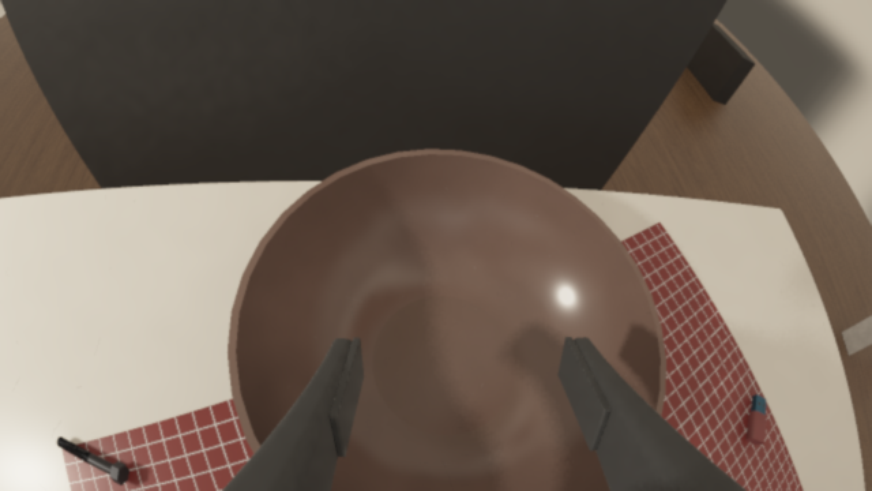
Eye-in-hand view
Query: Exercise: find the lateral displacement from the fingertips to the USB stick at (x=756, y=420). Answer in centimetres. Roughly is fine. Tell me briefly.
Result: Best guess: 19 cm right.
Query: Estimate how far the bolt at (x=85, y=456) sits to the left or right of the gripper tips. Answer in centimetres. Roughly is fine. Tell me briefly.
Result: Estimate: 17 cm left.
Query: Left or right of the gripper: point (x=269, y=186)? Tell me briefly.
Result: Left, as far as I can tell.
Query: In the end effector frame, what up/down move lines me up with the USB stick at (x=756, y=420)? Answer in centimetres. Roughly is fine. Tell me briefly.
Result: The USB stick at (x=756, y=420) is 8 cm down.
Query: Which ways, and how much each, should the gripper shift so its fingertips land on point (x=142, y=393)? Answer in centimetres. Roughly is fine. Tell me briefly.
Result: It's 14 cm left, 4 cm down and 1 cm forward.
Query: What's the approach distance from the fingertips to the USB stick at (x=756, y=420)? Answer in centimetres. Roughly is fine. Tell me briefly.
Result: 2 cm.
